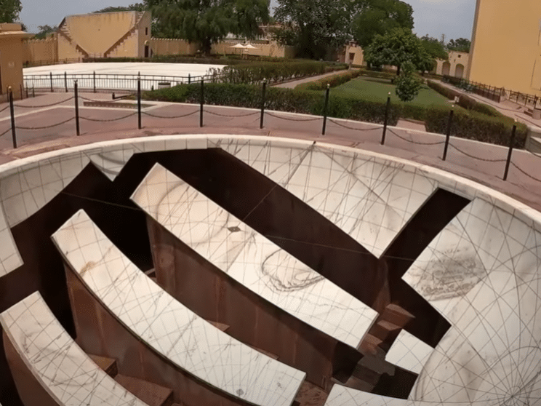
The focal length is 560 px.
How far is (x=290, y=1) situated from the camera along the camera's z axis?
50.3 metres

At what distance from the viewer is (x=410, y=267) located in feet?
33.5

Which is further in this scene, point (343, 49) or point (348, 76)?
point (343, 49)

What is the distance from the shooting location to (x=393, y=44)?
35.3m

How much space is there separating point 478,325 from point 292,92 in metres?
9.54

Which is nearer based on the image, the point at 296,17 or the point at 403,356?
the point at 403,356

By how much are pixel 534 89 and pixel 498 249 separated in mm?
25032

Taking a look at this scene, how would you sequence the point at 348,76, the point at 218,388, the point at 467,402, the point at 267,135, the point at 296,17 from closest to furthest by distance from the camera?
the point at 467,402, the point at 218,388, the point at 267,135, the point at 348,76, the point at 296,17

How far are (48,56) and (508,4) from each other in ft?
93.8

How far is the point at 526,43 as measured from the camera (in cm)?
2964

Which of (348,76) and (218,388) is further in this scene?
(348,76)

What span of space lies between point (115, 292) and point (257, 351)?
276 centimetres

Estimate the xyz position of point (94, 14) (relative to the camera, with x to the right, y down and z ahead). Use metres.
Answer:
(-12.10, -12.95, 38.35)

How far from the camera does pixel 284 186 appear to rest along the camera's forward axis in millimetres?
11217

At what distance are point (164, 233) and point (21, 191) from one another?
2.94 m

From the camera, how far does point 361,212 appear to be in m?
10.7

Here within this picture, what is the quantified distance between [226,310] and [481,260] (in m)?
4.84

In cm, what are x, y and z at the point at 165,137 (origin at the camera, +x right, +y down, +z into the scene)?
(-207, -130, 1101)

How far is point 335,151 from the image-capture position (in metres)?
10.9

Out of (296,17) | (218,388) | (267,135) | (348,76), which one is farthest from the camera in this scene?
(296,17)

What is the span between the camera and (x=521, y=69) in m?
30.1

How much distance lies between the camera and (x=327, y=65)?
4016 cm

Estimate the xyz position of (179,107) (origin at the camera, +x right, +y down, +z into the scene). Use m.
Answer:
(-2.41, -2.54, 14.85)
